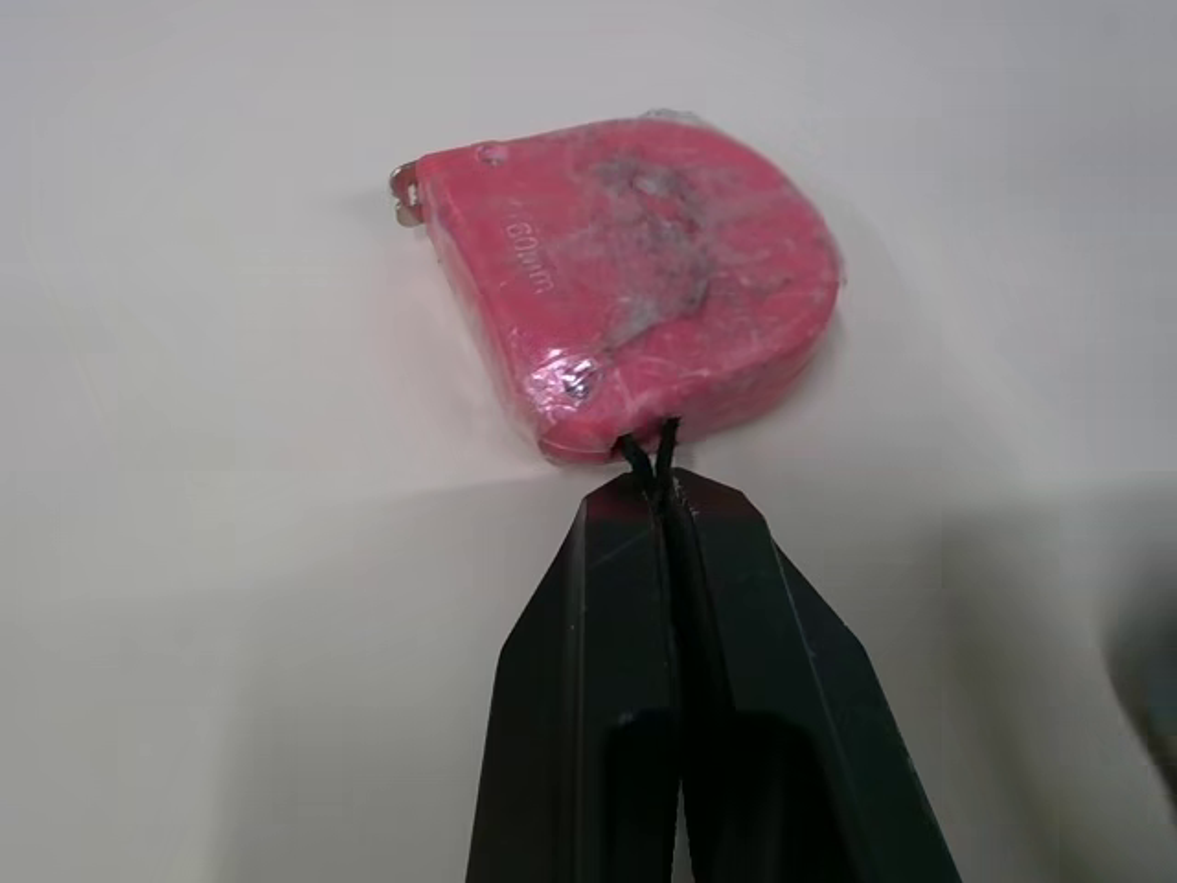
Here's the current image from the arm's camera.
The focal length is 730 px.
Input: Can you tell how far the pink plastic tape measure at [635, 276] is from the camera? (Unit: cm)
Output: Somewhere near 10.0 centimeters.
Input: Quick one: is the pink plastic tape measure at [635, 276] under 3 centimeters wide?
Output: no
